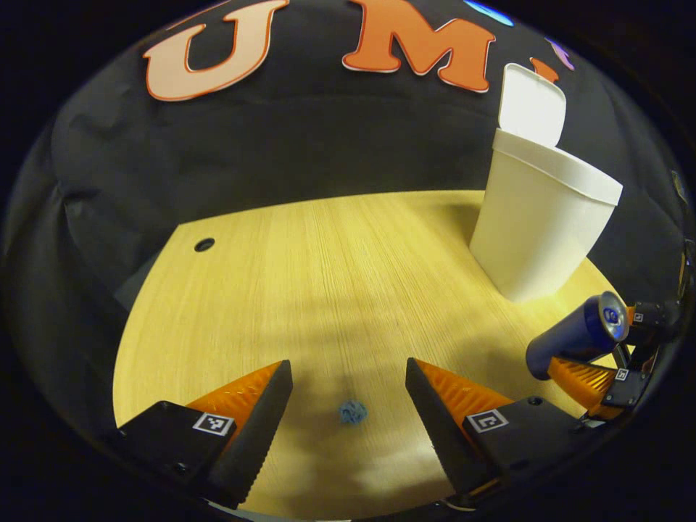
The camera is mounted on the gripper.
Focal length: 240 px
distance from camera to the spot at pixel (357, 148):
45.2 cm
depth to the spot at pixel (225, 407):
7.5 cm
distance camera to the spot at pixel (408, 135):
44.6 cm
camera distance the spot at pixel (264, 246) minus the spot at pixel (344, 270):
5.9 cm
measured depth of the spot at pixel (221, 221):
48.6 cm
